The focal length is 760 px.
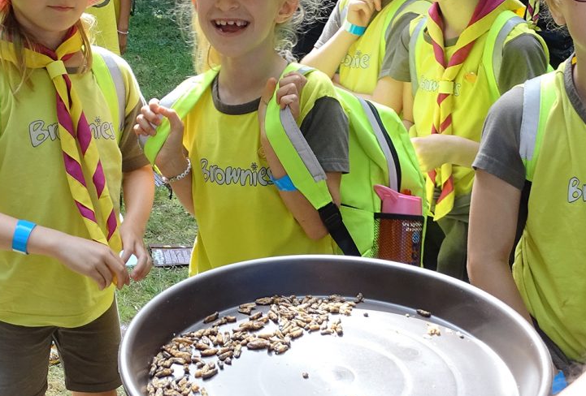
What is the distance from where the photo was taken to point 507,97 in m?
2.04

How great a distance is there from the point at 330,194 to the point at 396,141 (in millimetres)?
328

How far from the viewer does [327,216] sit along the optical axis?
7.59 feet

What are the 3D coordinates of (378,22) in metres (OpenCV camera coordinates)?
(0.40, -0.83, 3.57)

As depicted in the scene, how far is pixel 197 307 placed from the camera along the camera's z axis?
160 centimetres

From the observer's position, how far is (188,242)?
5.27 meters

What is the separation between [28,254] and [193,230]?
2.99 meters

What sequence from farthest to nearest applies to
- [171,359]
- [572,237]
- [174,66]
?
[174,66] → [572,237] → [171,359]

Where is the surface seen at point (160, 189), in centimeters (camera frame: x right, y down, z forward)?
(-106, -7, 617)

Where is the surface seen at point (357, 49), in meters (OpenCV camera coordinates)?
(0.31, -0.71, 3.61)

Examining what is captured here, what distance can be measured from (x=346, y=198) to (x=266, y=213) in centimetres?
25

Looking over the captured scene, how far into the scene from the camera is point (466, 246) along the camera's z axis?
9.70 ft

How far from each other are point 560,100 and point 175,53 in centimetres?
963

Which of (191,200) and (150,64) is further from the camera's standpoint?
(150,64)

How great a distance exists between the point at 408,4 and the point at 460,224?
45.1 inches

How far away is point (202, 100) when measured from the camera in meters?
2.53

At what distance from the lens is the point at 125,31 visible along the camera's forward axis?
6.10 m

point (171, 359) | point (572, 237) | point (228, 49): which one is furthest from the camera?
point (228, 49)

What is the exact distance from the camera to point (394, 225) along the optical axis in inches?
93.3

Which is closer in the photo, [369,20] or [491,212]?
[491,212]

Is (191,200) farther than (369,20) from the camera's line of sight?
No

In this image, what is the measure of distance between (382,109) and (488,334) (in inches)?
47.5

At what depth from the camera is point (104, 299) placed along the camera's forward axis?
2605mm
